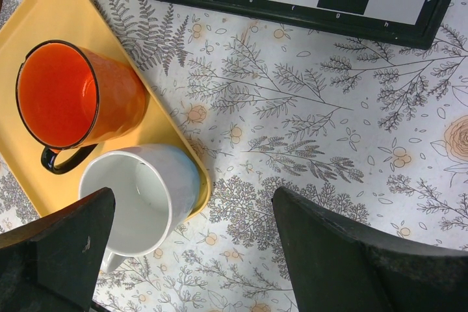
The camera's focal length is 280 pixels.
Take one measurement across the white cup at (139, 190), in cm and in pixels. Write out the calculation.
Actual span ≈ 8.1 cm
Edge pixels: (126, 147), (157, 247)
Span in pixels = √((157 − 126)² + (247 − 147)²) = 105 px
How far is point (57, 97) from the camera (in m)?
0.266
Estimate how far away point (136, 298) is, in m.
0.348
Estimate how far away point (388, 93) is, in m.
0.235
